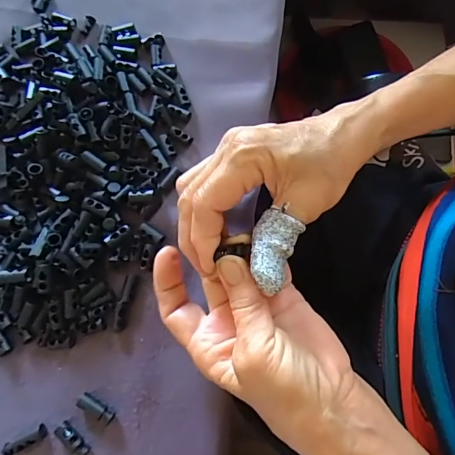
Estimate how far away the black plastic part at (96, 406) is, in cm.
25.7
